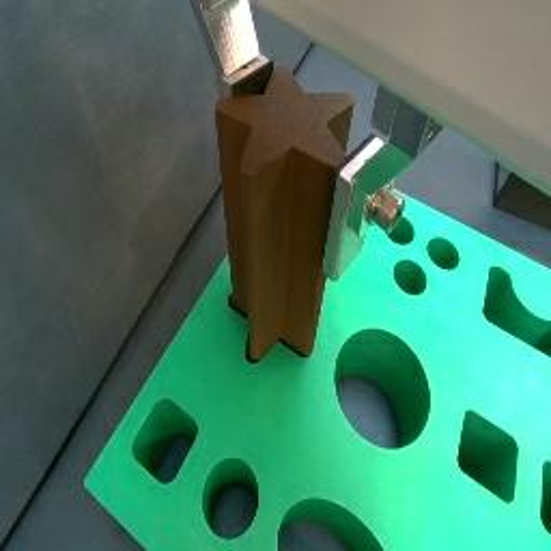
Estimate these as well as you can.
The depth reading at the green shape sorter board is 0.208 meters.
